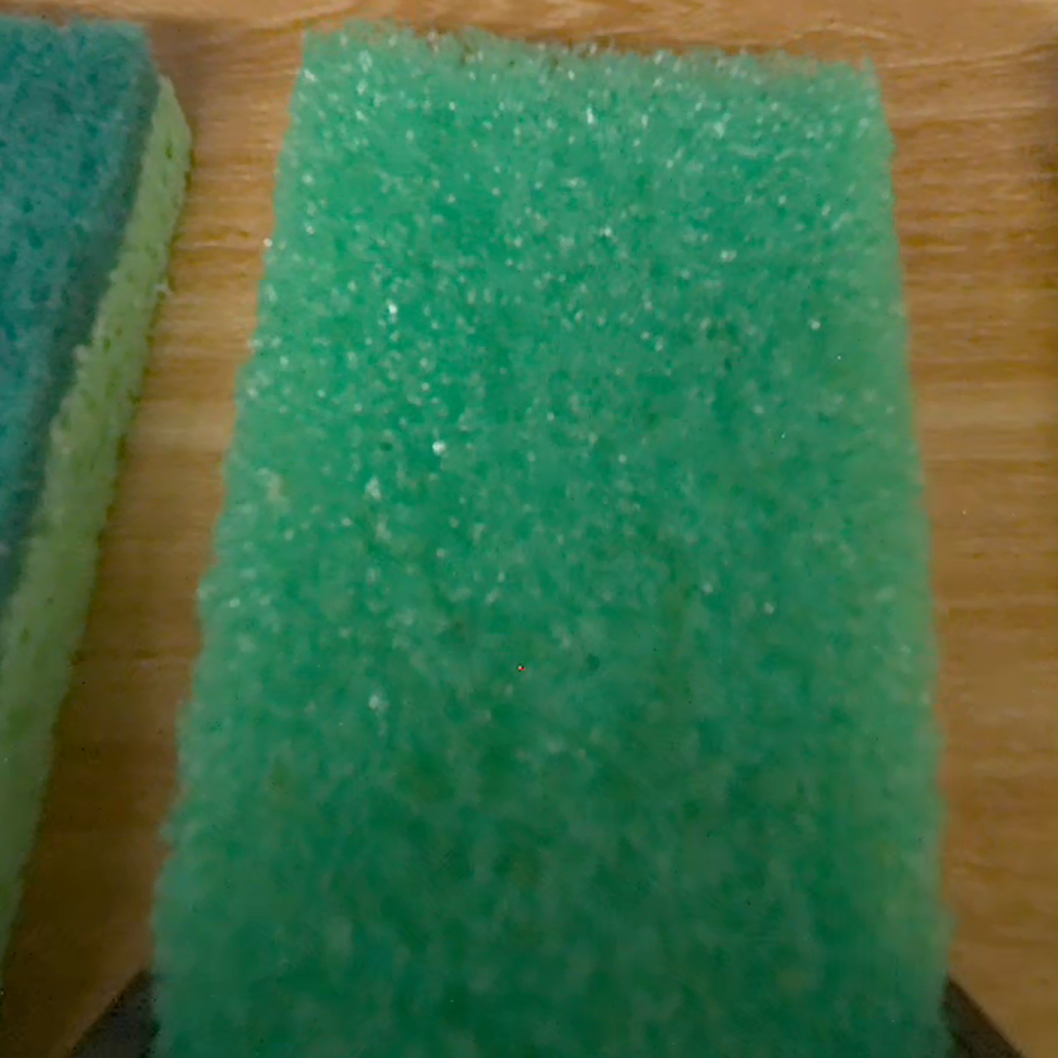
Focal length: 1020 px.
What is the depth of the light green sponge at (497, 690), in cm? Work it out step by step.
Real span ≈ 6.6 cm
Edge pixels: (192, 690), (936, 690)
Span in pixels = 936 - 192 = 744 px
Depth = focal length × real span / span in pixels = 1020 × 6.6 / 744 = 9.0 cm
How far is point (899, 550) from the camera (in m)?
0.096
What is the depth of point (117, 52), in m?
0.118
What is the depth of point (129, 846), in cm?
10.6
